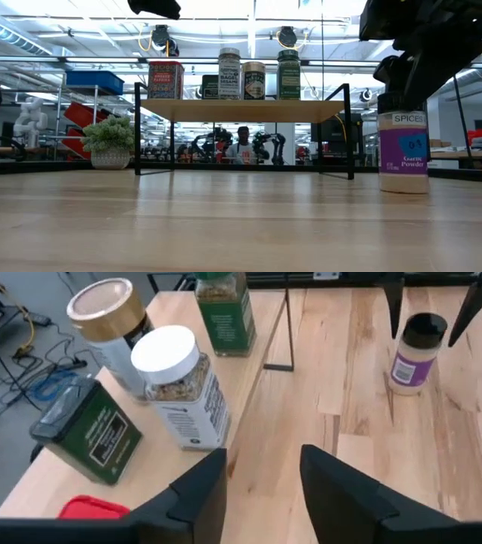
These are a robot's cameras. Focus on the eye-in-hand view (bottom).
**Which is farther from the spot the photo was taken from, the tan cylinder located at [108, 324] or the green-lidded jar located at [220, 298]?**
green-lidded jar

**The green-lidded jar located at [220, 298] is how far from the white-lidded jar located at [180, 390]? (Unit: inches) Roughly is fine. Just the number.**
5

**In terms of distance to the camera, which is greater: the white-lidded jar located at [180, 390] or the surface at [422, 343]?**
surface at [422, 343]

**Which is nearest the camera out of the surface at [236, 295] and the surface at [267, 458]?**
surface at [236, 295]

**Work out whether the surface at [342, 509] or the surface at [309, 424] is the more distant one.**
surface at [309, 424]

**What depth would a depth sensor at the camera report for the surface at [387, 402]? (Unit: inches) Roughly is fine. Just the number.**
17

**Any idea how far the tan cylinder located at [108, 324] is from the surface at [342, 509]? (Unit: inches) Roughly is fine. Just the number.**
9

